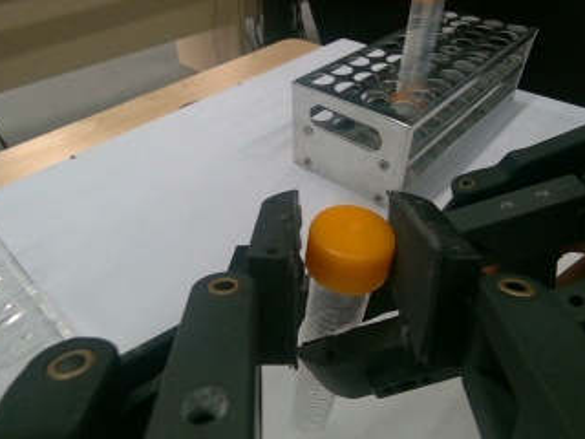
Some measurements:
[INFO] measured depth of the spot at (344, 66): 31.9 centimeters
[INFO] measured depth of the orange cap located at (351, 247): 9.3 centimeters
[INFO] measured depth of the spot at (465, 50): 33.6 centimeters
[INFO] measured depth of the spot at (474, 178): 13.4 centimeters
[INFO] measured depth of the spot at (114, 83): 209.7 centimeters
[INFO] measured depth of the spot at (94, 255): 27.5 centimeters
